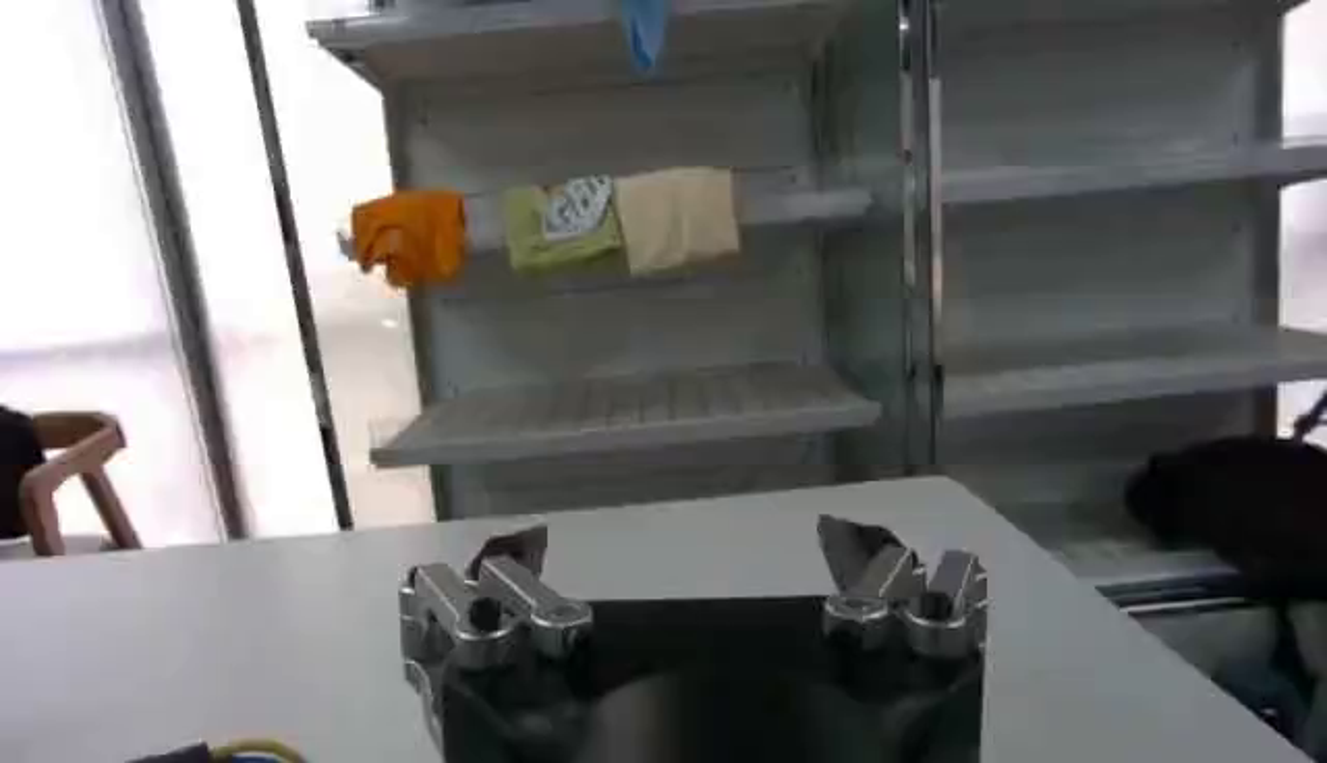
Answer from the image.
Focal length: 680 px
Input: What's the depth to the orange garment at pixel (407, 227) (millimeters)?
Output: 1092 millimeters.
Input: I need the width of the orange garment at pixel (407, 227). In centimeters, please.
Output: roughly 18.2 centimeters
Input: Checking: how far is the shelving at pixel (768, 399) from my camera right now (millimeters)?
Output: Roughly 1265 millimeters from the viewpoint.
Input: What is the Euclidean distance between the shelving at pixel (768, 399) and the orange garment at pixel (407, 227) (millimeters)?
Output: About 693 millimeters apart.
